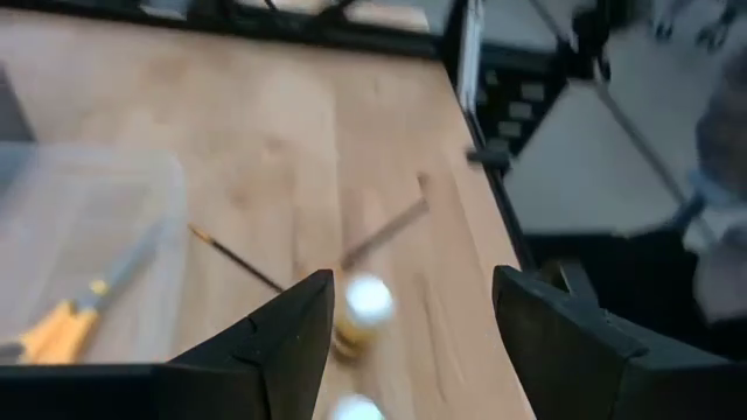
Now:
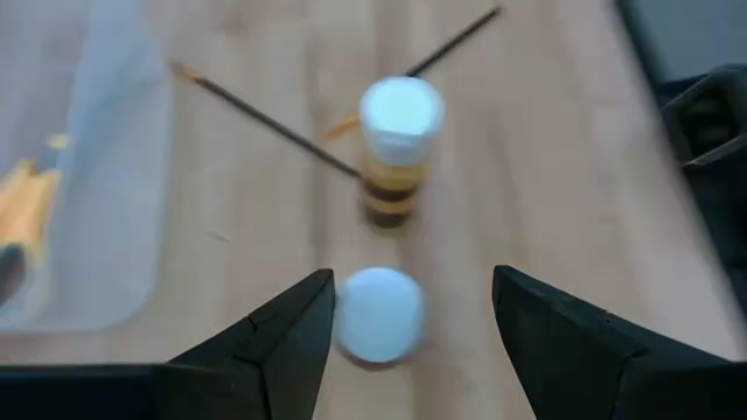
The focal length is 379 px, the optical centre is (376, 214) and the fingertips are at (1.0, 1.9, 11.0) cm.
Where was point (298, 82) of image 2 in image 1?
[283, 245]
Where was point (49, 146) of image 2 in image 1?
[90, 288]
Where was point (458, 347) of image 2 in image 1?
out of view
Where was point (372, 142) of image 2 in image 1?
[347, 311]
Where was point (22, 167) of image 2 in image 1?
[64, 303]
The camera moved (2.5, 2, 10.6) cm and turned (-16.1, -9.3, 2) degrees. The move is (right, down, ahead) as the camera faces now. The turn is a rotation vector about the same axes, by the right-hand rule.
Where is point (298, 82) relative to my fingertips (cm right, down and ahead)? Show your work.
In image 1: (283, 245)
Lens distortion: small
Without the rotation = (283, 245) rotated by (16.1, 9.3, -2) degrees = (345, 140)
Parallax in y = 140 - 82 = 58 px
Pixels from centre = 140 - 214 = -74 px
Depth = (focal length * move down - pixels from centre * move ahead) / parallax = (379 * 2 - (-74) * 10.6) / 58 = (758 - (-784.4)) / 58 = 1542.4 / 58 = 26.6 cm
Right of the camera = (x - centre x) * depth / focal length = (298 - 376) * 26.6 / 379 = -5.5 cm
Down from the camera = (y - centre y) * depth / focal length = (82 - 214) * 26.6 / 379 = -9.3 cm
Offset = (right, down, depth) - fingertips = (-5.5, -9.3, 26.6) - (1.0, 1.9, 11.0) = (-6.5, -11.2, 15.6) cm
Between the fingers? no
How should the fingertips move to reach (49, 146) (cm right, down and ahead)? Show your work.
In image 1: (90, 288)
Lens distortion: small
Without the rotation = (90, 288) rotated by (16.1, 9.3, -2) degrees = (181, 186)
Parallax in x = 181 - 49 = 132 px
Pixels from centre = 181 - 376 = -195 px
Depth = (focal length * move right - pixels from centre * move ahead) / parallax = (379 * 2.5 - (-195) * 10.6) / 132 = (947.5 - (-2067)) / 132 = 3014.5 / 132 = 22.8 cm
Right of the camera: about -19.9 cm
Down from the camera: about -4.1 cm
Offset = (right, down, depth) - fingertips = (-19.9, -4.1, 22.8) - (1.0, 1.9, 11.0) = (-20.9, -6.0, 11.8) cm
Between the fingers? no
